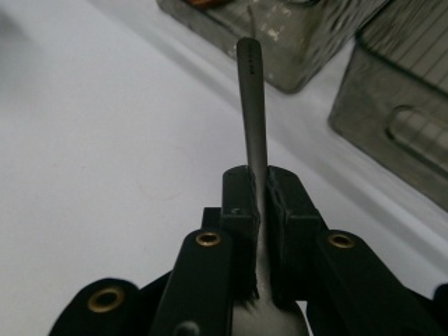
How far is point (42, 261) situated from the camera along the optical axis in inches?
7.65

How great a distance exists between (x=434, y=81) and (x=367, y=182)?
0.088 meters

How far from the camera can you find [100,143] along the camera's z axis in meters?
0.220

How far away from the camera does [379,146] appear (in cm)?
17.4

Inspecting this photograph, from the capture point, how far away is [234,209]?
0.077m

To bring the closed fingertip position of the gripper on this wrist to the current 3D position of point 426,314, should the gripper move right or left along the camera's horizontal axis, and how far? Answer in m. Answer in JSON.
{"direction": "right", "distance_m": 0.024}

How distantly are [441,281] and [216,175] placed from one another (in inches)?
5.53

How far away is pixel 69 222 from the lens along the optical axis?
201 mm

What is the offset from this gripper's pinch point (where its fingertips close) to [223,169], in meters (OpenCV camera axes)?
(-0.010, -0.008, 0.088)

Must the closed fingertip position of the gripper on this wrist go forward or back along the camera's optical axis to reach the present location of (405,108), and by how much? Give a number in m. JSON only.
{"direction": "forward", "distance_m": 0.027}

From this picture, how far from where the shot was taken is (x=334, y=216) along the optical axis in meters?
0.181

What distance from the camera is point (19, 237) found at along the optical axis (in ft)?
0.664

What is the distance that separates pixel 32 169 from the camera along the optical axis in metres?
0.220

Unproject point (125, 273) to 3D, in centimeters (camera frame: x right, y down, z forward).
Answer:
(-6.0, 6.4, 18.4)

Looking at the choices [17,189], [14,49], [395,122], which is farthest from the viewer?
[14,49]

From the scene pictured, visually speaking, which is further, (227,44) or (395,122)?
(227,44)

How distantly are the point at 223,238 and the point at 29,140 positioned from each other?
21.9cm

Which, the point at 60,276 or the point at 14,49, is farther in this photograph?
the point at 14,49

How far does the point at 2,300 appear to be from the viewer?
0.620 feet

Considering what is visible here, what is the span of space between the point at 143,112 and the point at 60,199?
83 mm

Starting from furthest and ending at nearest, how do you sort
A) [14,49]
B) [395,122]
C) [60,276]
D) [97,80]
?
[14,49], [97,80], [60,276], [395,122]

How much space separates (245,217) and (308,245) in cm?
1.7

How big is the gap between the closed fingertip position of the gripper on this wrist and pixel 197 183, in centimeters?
9.0

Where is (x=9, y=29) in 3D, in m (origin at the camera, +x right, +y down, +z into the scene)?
(-0.195, -0.125, 0.275)

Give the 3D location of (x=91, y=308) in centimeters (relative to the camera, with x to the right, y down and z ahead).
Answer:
(-2.4, 2.6, 5.5)

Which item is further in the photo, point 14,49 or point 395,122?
point 14,49
